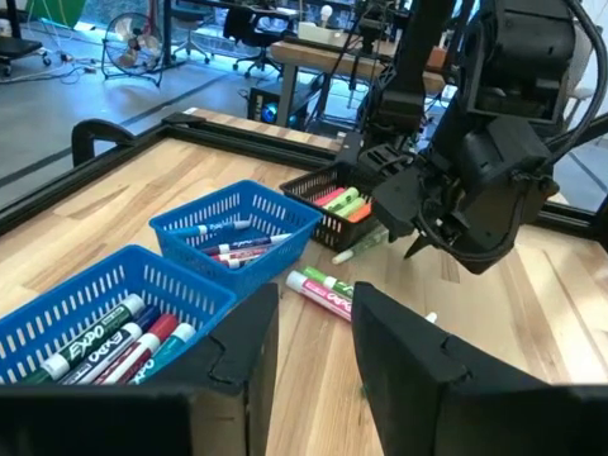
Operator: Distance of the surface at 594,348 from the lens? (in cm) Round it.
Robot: 43 cm
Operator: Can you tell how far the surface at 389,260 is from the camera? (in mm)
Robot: 505 mm
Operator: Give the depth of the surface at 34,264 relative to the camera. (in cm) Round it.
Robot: 39 cm
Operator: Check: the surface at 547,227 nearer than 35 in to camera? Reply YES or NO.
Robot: YES
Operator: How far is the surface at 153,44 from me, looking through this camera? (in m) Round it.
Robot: 4.06 m
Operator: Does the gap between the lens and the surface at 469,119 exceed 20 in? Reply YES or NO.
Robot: NO
